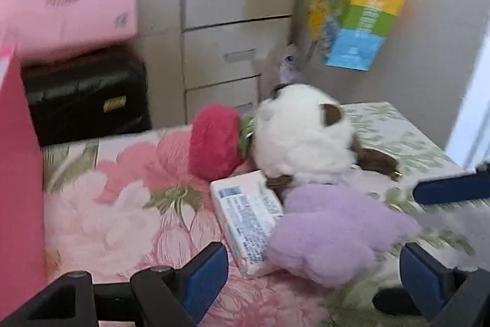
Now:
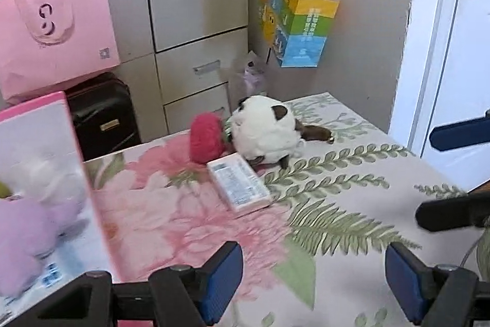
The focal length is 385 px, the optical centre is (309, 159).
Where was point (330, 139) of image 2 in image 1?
[395, 173]
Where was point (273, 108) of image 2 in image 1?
[322, 108]
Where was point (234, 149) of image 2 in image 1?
[253, 162]
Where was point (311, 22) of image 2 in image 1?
[369, 17]
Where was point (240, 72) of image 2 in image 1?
[276, 66]
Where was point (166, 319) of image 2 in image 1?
on the gripper
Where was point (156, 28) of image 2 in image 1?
[188, 2]
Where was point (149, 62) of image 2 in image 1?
[173, 39]
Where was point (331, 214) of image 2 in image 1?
hidden
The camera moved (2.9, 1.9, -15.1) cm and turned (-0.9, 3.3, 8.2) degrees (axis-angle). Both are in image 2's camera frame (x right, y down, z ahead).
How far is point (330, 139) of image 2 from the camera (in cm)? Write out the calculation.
In image 1: (395, 173)
Lens distortion: small
Corrected for the turn = (395, 173) rotated by (0.9, -3.3, -8.2) degrees = (373, 156)
Parallax in x = 373 - 330 = 43 px
Pixels from centre = 373 - 309 = 64 px
Depth = (focal length * move right - pixels from centre * move ahead) / parallax = (385 * 2.9 - 64 * (-15.1)) / 43 = (1116.5 - (-966.4)) / 43 = 2082.9 / 43 = 48.4 cm
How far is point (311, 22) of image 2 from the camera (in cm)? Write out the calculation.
In image 1: (369, 17)
Lens distortion: too large to triangulate
Depth by eye ~ 86.2 cm
